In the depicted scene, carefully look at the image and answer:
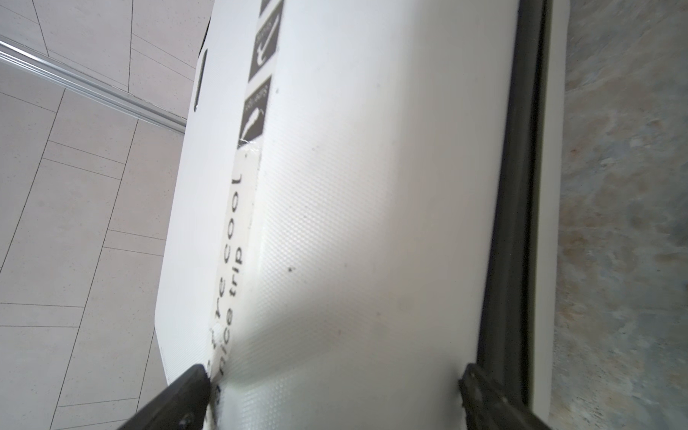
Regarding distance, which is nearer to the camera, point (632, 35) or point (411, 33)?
point (411, 33)

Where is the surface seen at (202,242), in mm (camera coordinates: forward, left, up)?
(122, 70, -13)

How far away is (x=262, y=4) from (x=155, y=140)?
2.324ft

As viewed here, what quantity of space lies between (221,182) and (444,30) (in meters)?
0.099

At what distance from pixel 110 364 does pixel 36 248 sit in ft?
0.888

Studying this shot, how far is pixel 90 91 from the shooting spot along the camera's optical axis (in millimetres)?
562

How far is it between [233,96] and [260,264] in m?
0.085

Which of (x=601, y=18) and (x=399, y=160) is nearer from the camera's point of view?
(x=399, y=160)

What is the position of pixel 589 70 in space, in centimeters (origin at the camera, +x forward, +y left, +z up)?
(21.9, -18.8, 10.4)

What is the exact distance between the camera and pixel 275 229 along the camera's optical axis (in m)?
0.074

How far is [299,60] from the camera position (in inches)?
3.24

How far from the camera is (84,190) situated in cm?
53.9

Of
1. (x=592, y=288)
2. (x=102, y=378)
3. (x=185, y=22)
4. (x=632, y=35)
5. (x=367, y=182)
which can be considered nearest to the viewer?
(x=367, y=182)

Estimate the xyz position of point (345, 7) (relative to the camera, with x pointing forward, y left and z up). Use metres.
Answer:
(0.081, 0.000, 0.058)

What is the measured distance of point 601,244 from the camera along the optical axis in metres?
0.185

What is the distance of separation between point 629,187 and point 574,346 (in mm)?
105

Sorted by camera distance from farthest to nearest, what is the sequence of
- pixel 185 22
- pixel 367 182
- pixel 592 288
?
pixel 185 22, pixel 592 288, pixel 367 182

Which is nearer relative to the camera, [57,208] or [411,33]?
[411,33]

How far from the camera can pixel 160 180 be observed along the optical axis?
0.638m

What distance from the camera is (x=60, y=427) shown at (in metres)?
0.441

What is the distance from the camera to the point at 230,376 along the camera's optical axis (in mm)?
72

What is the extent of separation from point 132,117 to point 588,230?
85.2 centimetres

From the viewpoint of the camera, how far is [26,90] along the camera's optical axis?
509 mm
